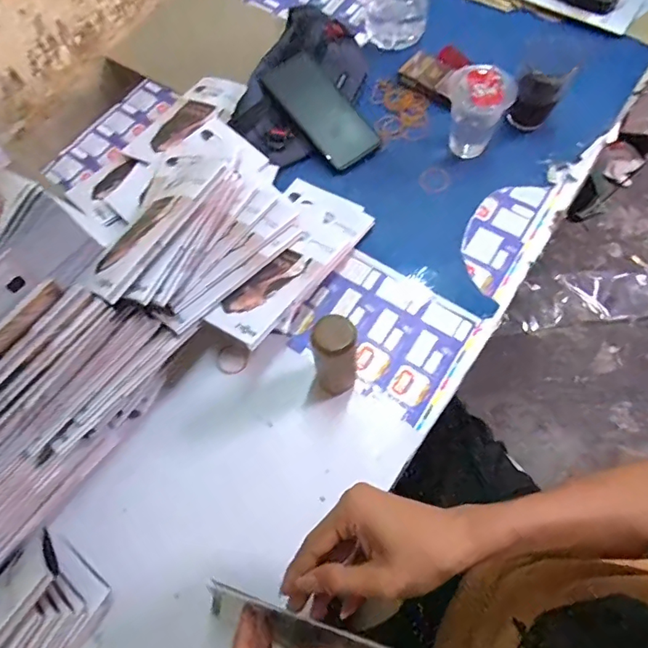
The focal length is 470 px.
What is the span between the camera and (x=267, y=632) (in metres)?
0.369

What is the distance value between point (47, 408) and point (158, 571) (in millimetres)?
179

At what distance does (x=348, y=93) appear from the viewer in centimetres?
64.0

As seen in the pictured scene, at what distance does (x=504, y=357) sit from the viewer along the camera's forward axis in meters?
1.383

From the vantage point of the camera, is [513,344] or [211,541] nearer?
[211,541]

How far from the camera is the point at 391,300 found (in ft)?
1.757

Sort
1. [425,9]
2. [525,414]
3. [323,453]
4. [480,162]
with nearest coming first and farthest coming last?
1. [323,453]
2. [480,162]
3. [425,9]
4. [525,414]

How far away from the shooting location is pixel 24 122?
660 millimetres

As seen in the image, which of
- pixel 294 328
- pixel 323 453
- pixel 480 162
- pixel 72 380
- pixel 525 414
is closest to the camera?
pixel 72 380

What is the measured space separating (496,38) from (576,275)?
2.766ft

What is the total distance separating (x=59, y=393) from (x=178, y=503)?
0.154 m

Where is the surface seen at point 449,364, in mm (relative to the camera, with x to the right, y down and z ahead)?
(133, 43, 501)

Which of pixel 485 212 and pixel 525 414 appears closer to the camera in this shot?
pixel 485 212

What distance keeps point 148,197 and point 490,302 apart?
409 mm

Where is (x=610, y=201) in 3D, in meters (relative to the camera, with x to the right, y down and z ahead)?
(0.896, -0.384, 1.479)

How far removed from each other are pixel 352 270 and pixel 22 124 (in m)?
0.512

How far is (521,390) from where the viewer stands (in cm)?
136.9

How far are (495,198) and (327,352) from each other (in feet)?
1.059

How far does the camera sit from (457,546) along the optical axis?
1.059 feet

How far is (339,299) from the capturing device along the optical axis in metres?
0.539

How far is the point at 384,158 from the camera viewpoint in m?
0.615

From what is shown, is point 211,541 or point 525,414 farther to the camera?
point 525,414

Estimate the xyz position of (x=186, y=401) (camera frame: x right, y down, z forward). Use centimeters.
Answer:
(-14.7, 8.3, 50.7)
